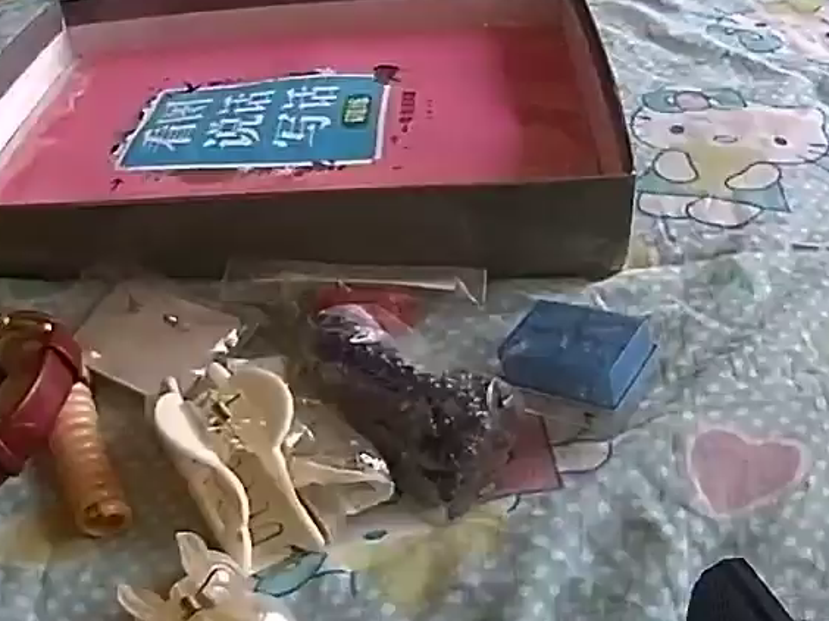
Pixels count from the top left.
Query: If the camera had to face the red-strapped watch squarely, which way would it rotate, left or right?
Result: left
Query: Gust hitting the red-strapped watch on its outward-facing side: would it move left or right in the photo?
Result: right
